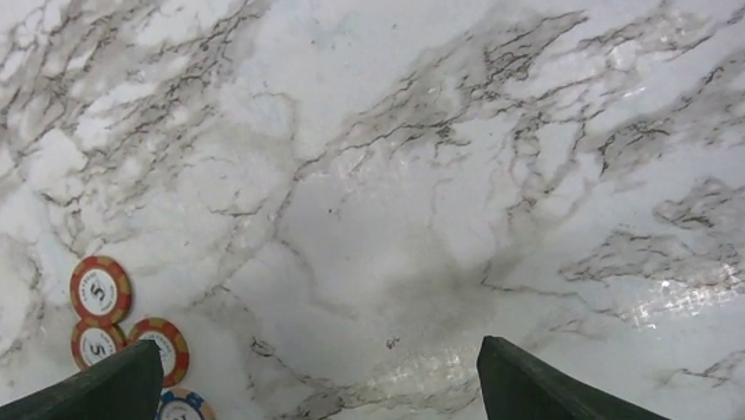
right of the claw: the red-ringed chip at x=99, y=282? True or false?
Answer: False.
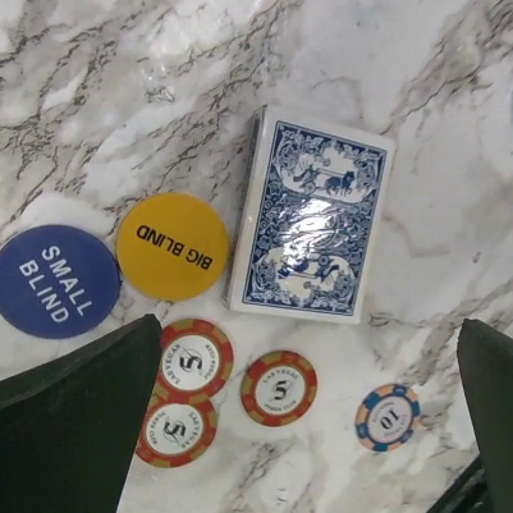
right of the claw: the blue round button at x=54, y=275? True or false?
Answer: False.
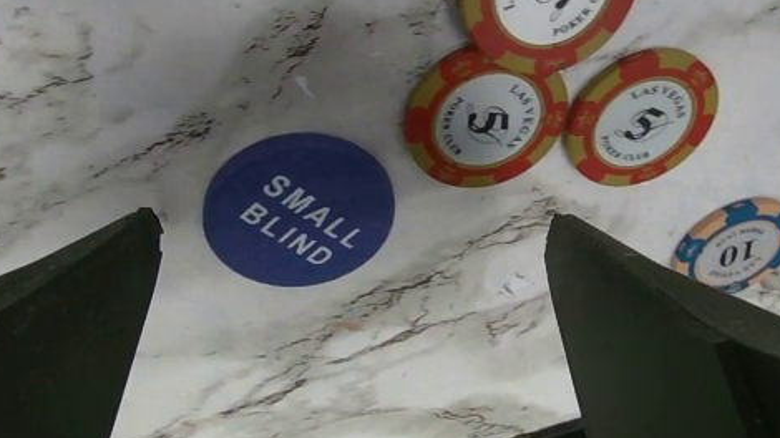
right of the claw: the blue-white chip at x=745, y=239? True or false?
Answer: True.
